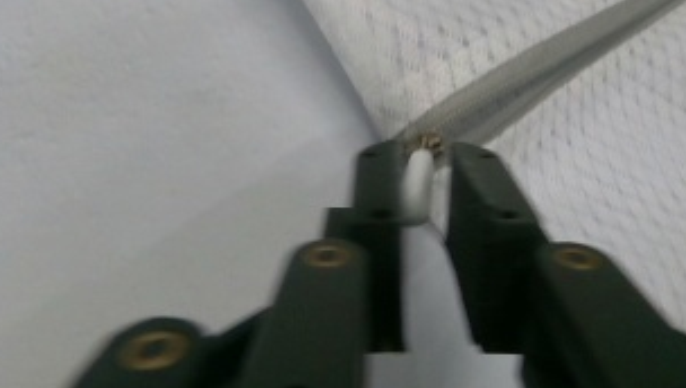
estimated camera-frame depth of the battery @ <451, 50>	not found
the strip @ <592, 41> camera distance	16cm
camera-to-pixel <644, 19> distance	17cm
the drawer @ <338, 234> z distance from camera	can't see any drawer
